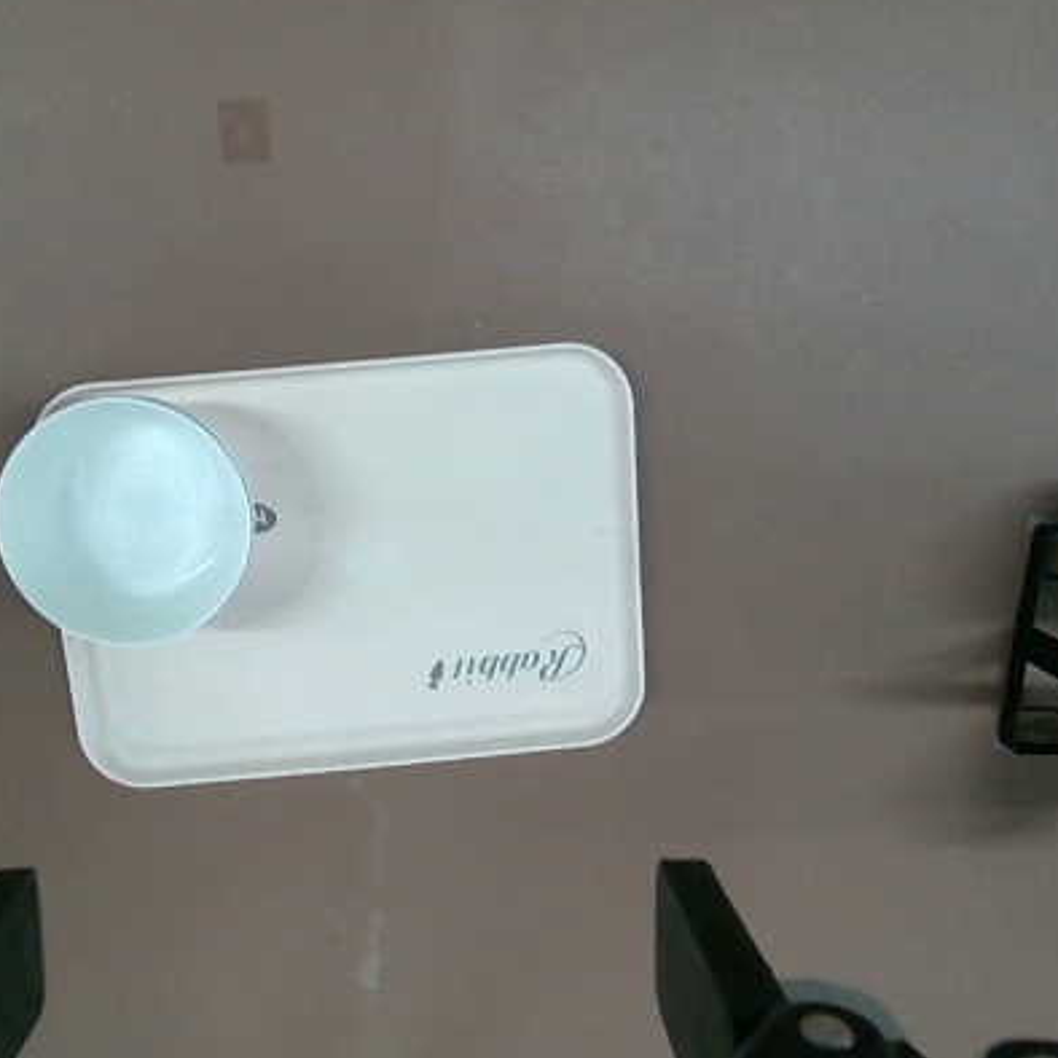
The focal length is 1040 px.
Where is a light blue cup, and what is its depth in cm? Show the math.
Pixel: (122, 503)
Opposite edges: (123, 396), (123, 643)
Size in the image = 643 - 396 = 247 px
Physical size ≈ 12.1 cm
Depth = focal length × physical size / size in the image = 1040 × 12.1 / 247 = 50.9 cm
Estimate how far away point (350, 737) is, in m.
0.572
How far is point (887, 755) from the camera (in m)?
0.589
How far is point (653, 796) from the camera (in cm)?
58.8
